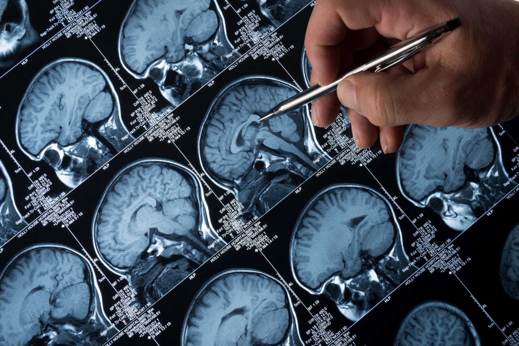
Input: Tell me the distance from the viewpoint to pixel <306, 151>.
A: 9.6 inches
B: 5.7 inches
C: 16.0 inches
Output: C
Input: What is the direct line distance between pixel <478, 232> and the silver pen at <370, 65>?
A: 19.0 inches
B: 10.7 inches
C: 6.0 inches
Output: C
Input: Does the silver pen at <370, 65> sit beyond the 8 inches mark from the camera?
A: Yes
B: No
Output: A
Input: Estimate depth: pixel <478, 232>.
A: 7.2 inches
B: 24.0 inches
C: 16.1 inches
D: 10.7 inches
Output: C
